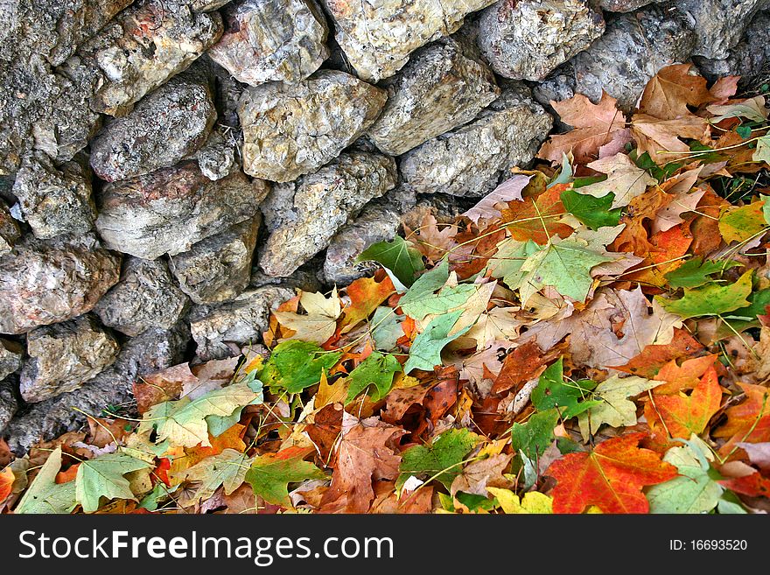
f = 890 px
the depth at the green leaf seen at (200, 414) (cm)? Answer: 100.0 cm
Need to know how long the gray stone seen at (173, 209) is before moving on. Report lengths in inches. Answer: 7.8 in
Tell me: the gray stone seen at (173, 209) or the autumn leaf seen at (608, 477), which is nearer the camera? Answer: the autumn leaf
